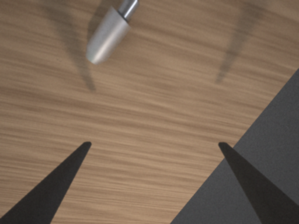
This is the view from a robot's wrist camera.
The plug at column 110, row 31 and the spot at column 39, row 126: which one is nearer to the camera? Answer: The plug at column 110, row 31 is the nearer one.
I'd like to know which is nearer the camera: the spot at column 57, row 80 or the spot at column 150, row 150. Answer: Should be the spot at column 57, row 80.
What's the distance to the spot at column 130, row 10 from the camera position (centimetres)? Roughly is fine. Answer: Its depth is about 7 cm.
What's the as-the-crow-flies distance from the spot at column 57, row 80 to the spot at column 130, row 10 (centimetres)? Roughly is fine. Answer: Estimated: 8 cm.
